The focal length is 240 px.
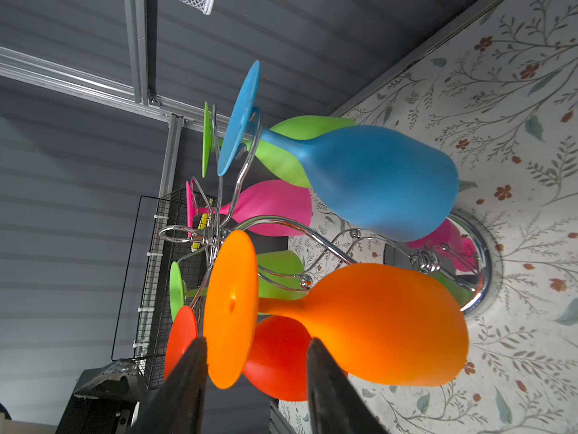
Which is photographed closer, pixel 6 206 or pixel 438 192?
pixel 438 192

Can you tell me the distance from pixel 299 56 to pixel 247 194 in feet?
1.056

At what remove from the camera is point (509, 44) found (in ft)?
1.112

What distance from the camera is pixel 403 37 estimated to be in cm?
45.7

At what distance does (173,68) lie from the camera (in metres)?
0.514

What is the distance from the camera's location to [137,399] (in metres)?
0.243

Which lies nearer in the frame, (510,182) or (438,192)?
(438,192)

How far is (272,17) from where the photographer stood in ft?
1.342

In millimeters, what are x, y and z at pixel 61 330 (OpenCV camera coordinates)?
(-505, 237, 480)

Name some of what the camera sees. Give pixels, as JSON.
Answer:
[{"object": "orange glass", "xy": [383, 322]}, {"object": "blue glass", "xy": [380, 179]}]

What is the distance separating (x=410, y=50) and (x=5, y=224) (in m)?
0.891

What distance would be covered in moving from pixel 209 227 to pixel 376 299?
0.492ft

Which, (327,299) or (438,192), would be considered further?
(438,192)

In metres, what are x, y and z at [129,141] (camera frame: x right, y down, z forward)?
(-0.424, -0.187, 0.589)

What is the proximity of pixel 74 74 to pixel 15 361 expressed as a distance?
611 mm

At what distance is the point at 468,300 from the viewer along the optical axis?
0.322 meters

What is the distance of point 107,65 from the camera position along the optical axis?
1.659 feet

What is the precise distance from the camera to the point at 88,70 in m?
0.517
